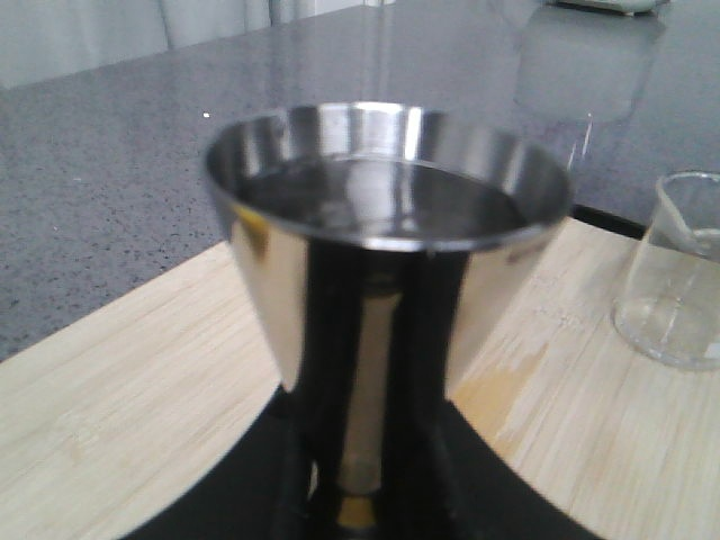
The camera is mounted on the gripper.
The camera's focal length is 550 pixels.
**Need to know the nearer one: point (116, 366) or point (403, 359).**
Point (403, 359)

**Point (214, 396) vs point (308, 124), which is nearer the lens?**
Point (308, 124)

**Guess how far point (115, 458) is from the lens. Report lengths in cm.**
About 16.6 cm

